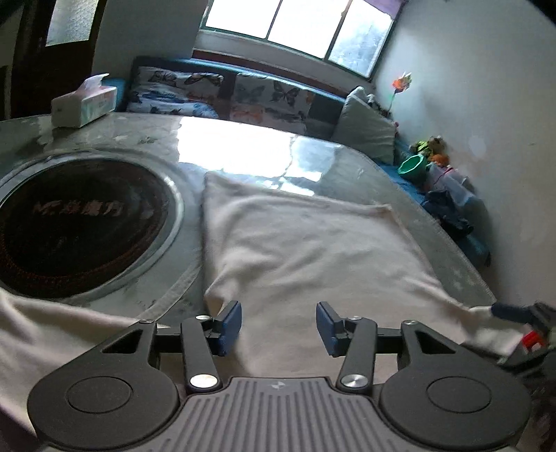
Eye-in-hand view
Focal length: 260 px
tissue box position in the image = (83, 101)
